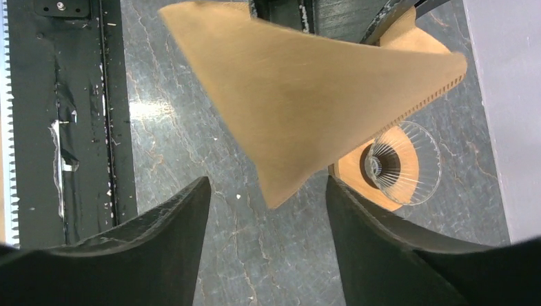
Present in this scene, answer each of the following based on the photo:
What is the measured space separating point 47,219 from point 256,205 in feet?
0.95

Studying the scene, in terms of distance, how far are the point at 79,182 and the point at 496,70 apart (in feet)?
2.60

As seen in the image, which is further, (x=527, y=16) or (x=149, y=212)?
(x=527, y=16)

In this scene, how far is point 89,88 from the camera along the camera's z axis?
1.426 feet

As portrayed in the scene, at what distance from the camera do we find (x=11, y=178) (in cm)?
39.6

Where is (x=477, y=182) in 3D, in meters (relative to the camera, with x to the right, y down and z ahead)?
(0.428, 0.060, 0.605)

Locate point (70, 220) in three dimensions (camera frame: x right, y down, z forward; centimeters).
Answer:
(-27.6, 9.4, 40.9)

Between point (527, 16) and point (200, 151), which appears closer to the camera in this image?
point (200, 151)

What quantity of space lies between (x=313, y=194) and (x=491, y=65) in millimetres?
481

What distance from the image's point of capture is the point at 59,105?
421 millimetres

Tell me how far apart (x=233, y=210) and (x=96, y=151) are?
0.22m

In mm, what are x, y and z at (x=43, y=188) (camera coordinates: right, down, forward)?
(-309, 48, 403)

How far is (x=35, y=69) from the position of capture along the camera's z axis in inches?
16.37

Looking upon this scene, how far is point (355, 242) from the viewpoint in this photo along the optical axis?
0.10 m

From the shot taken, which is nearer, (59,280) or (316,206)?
(59,280)

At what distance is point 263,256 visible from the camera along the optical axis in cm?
47.6

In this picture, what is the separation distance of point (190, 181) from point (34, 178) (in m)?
0.21

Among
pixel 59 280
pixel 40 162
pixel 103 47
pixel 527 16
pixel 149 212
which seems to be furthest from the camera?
pixel 527 16

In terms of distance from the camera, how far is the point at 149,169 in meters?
0.45

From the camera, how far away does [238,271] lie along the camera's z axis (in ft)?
1.52

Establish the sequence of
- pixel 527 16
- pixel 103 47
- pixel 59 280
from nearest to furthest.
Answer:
pixel 59 280, pixel 103 47, pixel 527 16

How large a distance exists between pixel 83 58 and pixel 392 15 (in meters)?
0.46

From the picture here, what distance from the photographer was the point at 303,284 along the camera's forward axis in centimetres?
48.8
